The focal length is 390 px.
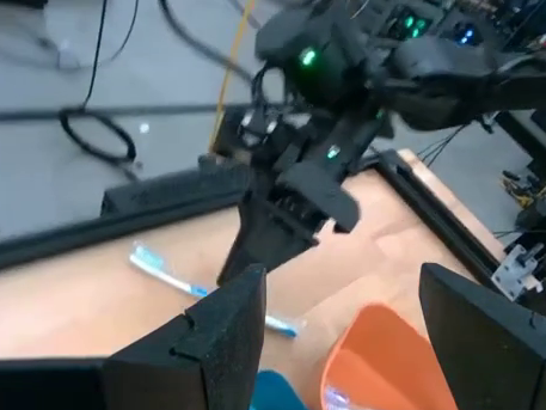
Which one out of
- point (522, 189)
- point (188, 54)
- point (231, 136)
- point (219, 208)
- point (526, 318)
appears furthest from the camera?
point (522, 189)

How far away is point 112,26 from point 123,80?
0.534 metres

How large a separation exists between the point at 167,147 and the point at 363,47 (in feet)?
5.388

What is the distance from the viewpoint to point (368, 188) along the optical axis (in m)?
0.681

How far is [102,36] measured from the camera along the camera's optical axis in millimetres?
2231

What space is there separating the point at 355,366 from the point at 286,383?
0.145m

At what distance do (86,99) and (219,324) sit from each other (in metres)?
2.007

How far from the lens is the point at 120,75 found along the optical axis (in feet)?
6.738

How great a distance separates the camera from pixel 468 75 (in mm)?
304

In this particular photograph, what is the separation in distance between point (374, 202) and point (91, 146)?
1.350m

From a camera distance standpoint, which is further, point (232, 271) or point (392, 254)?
point (392, 254)

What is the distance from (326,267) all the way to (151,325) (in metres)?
0.234

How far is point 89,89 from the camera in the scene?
188.1cm

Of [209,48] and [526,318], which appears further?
[209,48]

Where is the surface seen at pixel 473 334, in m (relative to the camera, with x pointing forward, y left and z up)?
(0.074, -0.040, -0.026)

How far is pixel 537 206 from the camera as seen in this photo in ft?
10.163

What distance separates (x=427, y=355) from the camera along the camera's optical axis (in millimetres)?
374

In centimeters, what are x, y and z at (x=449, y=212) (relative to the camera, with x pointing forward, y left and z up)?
(70.8, -33.6, -1.4)

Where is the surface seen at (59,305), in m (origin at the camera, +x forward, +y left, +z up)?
(0.337, 0.178, -0.084)

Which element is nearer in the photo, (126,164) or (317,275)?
(317,275)

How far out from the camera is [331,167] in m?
0.316

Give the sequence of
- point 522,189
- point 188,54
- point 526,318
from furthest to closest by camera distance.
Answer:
point 522,189 → point 188,54 → point 526,318

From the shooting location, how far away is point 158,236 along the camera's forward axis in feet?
1.393
